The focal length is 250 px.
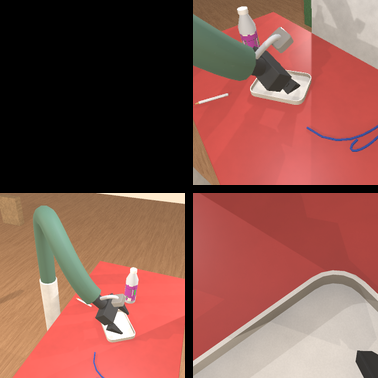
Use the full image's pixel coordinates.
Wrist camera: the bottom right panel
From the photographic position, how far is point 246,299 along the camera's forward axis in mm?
165

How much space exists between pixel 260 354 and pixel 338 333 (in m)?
0.047

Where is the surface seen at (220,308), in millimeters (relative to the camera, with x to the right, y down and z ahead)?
(-44, 16, 165)

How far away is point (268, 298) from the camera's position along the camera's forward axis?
16.3 centimetres

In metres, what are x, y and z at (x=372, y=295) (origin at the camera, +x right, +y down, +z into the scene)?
(0.047, 0.006, 0.137)

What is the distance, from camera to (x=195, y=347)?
0.156 m

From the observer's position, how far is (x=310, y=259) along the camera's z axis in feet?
0.561

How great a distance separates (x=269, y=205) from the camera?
0.200 metres

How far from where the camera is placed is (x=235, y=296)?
16.8 centimetres

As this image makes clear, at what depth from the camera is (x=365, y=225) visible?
0.578ft

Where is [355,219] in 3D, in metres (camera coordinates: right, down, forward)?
(0.050, -0.048, 0.180)

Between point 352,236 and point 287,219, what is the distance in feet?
0.168

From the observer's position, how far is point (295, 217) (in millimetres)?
190

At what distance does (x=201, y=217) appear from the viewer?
8.16 inches
